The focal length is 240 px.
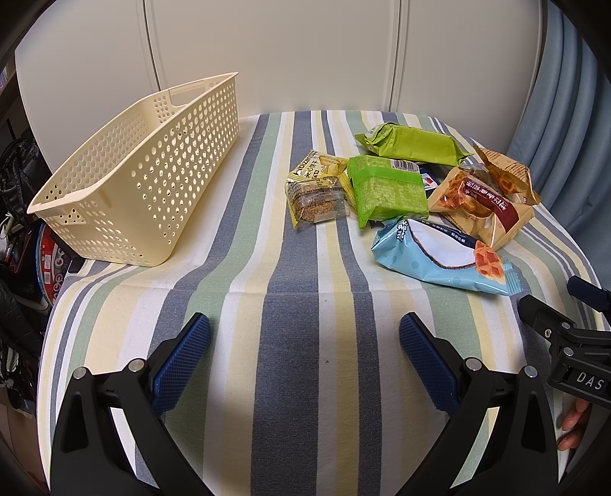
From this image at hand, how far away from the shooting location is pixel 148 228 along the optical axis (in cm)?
15.4

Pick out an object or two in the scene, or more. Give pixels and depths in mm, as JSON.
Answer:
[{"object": "cream basket", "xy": [145, 179], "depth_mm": 137}, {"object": "striped tablecloth", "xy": [290, 305], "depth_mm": 120}]

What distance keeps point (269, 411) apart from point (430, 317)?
0.094 metres

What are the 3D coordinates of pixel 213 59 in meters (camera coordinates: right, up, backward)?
(-0.155, 0.331, -0.284)

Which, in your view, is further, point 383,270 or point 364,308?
point 383,270

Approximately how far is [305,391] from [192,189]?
0.206 m

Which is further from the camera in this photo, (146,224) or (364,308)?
(146,224)

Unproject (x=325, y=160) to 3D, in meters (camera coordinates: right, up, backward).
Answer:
(0.026, 0.104, -0.257)

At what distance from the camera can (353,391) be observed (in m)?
0.090

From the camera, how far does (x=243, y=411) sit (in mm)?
85

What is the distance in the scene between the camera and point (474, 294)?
0.117 m

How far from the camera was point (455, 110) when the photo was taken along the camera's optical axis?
0.375 m

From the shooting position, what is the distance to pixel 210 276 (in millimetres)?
146

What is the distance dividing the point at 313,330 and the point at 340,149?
0.864 ft

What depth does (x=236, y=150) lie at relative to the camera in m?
0.302

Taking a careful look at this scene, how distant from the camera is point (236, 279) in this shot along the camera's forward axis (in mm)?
138

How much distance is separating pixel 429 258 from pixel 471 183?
0.125 meters

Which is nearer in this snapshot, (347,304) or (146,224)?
(347,304)
